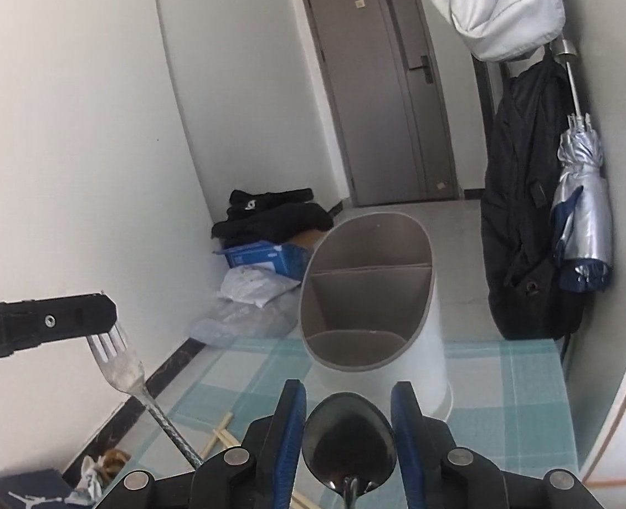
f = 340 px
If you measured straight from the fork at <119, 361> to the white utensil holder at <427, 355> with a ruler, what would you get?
196mm
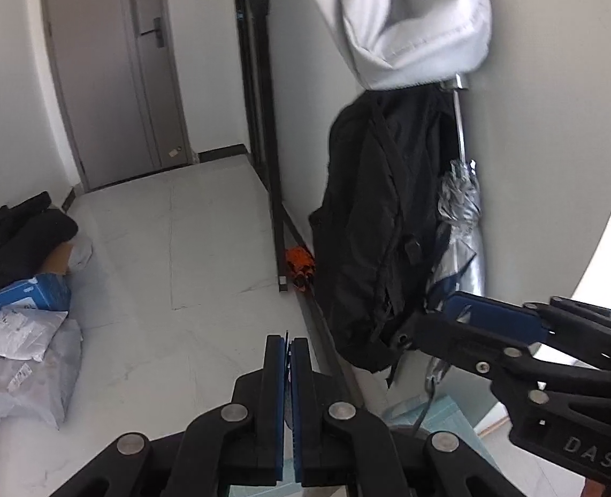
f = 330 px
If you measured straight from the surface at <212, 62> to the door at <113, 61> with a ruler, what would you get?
657mm
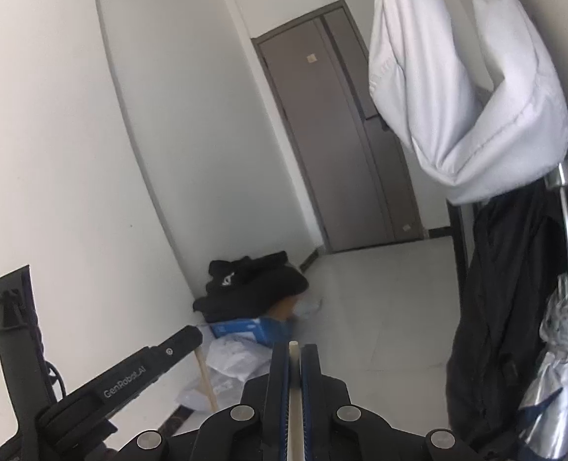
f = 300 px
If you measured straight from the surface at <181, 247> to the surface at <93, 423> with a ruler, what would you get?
1339mm
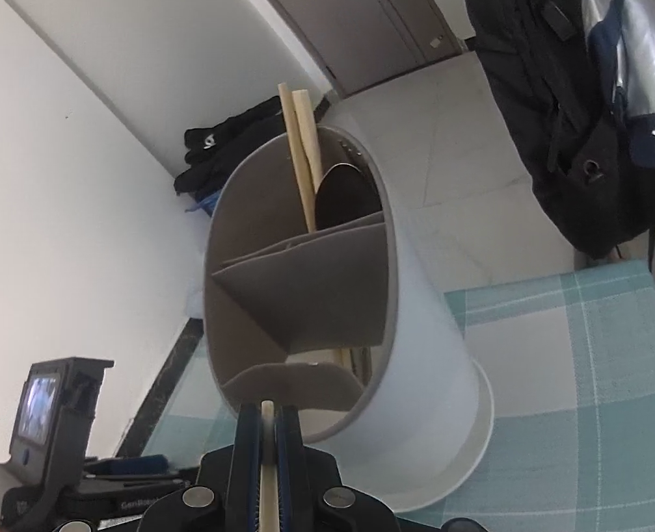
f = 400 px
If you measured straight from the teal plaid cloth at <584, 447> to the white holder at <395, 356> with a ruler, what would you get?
135mm
